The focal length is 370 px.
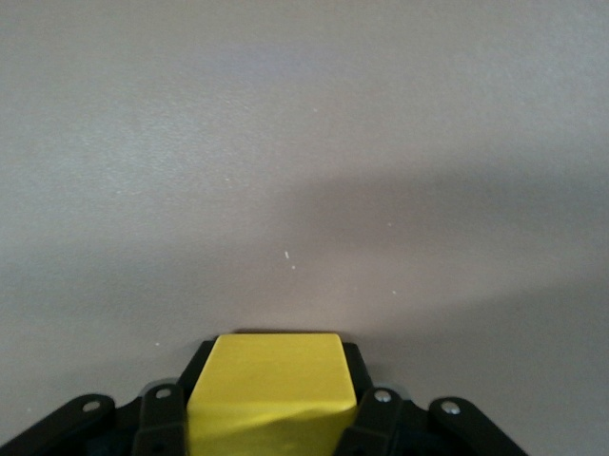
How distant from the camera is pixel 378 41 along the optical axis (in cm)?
13.5

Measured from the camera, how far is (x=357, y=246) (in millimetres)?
147

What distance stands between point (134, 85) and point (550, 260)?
6.96 inches

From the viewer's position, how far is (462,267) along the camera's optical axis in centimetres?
14.5

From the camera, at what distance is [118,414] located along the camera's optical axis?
110 mm

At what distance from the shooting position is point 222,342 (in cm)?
14.2

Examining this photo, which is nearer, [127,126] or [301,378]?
[301,378]

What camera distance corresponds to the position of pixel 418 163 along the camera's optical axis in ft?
0.460

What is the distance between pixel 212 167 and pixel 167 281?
0.172 feet

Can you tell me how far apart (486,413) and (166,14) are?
206mm

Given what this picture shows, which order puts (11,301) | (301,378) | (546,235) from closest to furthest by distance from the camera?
1. (301,378)
2. (546,235)
3. (11,301)

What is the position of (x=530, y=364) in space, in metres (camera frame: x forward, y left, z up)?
(0.148, -0.091, -0.055)

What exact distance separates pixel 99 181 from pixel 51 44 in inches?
2.22

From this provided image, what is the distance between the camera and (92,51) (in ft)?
0.472

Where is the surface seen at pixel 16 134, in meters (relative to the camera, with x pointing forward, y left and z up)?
(0.152, 0.121, 0.040)

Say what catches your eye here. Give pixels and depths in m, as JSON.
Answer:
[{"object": "yellow block", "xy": [271, 393], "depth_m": 0.112}]

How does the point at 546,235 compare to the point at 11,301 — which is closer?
the point at 546,235

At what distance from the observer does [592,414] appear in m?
0.150
